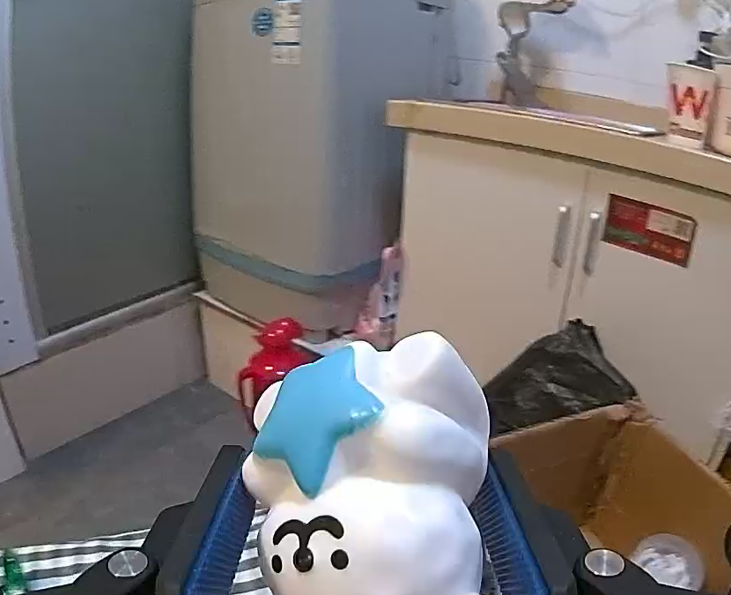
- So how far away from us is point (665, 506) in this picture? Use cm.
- 37.3 cm
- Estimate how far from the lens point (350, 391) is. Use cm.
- 9.4 cm
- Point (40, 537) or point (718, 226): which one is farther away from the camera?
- point (40, 537)
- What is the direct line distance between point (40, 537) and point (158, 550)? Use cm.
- 116.6 cm
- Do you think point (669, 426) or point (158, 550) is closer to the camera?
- point (158, 550)
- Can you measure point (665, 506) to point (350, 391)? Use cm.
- 40.5 cm
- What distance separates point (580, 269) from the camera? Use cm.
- 84.2 cm
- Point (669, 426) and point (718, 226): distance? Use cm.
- 34.8 cm
